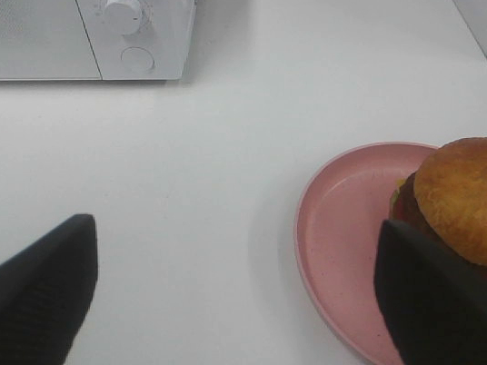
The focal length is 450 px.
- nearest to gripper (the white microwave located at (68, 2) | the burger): The burger
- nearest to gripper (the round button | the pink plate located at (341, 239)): The pink plate
